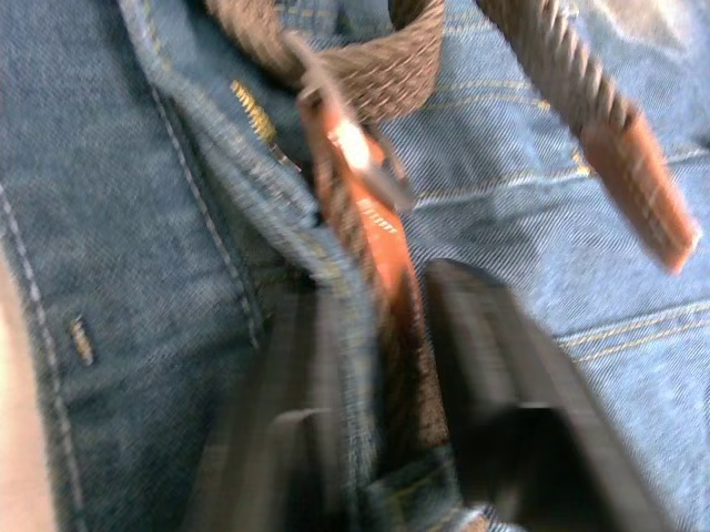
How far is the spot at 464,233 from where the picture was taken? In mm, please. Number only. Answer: 128
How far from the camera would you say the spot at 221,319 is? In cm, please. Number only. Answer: 9.0
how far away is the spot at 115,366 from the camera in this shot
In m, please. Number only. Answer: 0.081
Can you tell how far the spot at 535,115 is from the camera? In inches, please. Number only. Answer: 6.3
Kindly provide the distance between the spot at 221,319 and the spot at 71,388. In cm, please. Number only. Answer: 2.9
